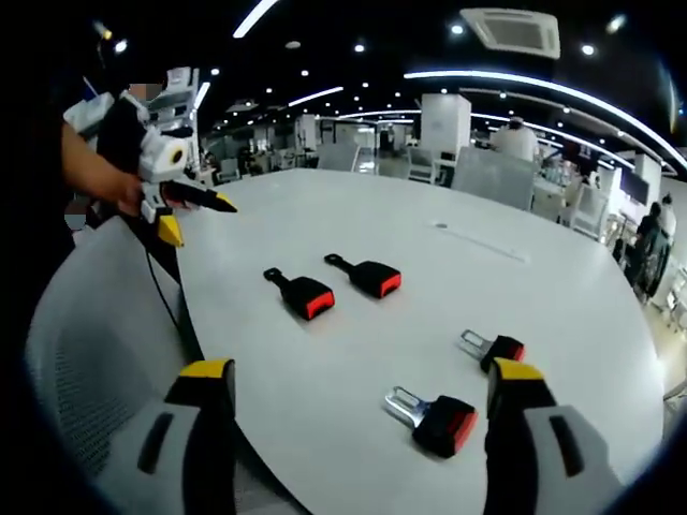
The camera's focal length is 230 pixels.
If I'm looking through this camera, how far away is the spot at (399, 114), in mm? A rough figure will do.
Approx. 5313 mm.
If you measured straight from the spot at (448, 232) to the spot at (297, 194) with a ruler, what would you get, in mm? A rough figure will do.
Approx. 640 mm.
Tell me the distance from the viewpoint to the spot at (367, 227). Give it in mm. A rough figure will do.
Approx. 571 mm.
